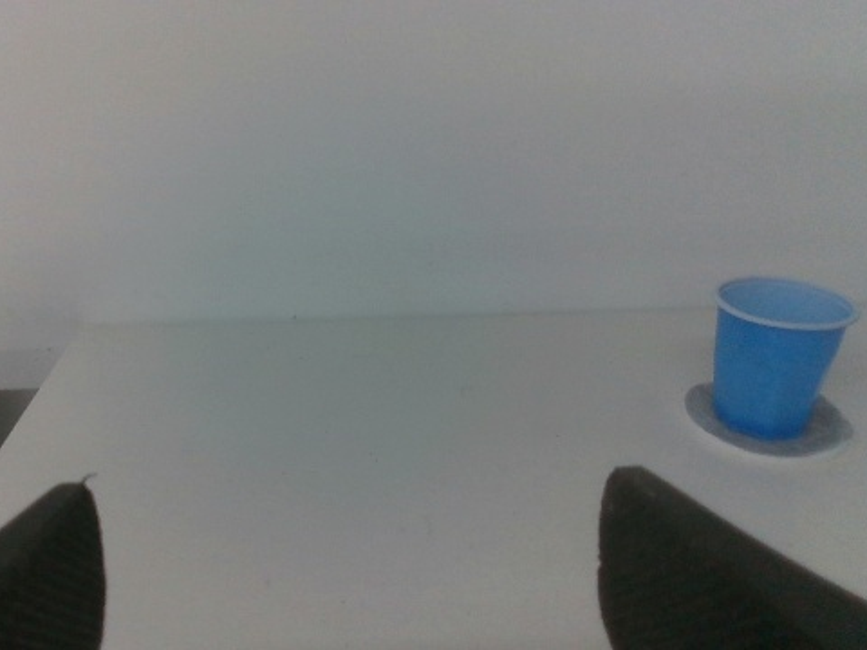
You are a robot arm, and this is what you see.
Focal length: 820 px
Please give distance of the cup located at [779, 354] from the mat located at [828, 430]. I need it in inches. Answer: ~3 in
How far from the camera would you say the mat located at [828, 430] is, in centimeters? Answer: ~47 cm
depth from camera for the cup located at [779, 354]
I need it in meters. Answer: ~0.44 m
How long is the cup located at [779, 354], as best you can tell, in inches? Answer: ~4 in
